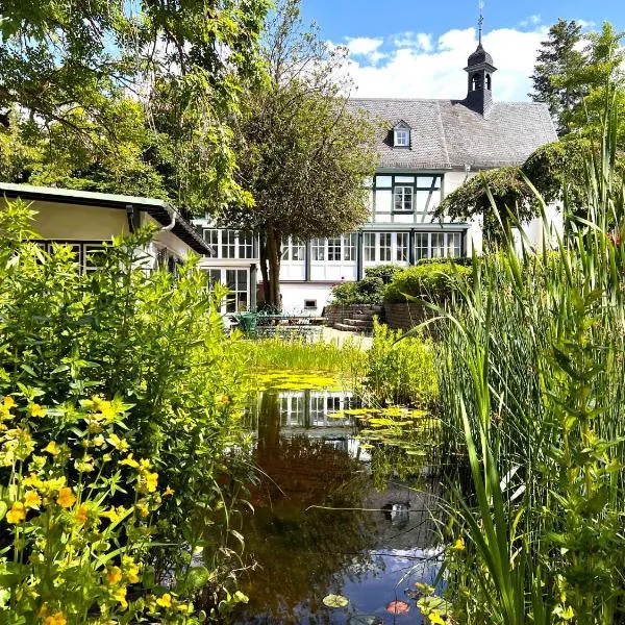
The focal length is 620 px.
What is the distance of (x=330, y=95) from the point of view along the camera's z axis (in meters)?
19.0

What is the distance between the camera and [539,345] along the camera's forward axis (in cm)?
171

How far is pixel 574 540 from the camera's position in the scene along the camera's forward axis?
1.17 metres

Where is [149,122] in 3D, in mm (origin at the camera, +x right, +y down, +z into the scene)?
(-2065, -2408, 7914)

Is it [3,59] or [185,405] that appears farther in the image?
[3,59]

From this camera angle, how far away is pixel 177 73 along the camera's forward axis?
27.6 feet

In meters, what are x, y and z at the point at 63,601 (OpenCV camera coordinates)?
(-0.46, 0.53, 1.15)

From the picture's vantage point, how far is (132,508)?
1.39 m

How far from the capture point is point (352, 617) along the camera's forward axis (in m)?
2.21

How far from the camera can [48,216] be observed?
10133 mm

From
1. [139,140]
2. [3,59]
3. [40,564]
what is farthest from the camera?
[139,140]

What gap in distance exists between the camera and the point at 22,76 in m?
10.1

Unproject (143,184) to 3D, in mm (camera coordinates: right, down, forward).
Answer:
(-5596, -4218, 20656)

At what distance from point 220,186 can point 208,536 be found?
6.34m

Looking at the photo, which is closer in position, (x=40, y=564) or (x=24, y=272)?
(x=40, y=564)

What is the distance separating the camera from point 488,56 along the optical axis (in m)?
34.9

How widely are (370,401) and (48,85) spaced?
8.36 meters

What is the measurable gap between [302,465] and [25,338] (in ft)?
8.80

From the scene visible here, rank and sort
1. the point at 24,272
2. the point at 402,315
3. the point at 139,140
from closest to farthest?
the point at 24,272 → the point at 139,140 → the point at 402,315

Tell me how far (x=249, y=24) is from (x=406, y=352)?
4959 millimetres

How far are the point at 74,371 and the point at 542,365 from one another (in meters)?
1.29

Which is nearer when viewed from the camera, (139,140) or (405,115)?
(139,140)

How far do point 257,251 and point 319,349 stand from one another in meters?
20.4
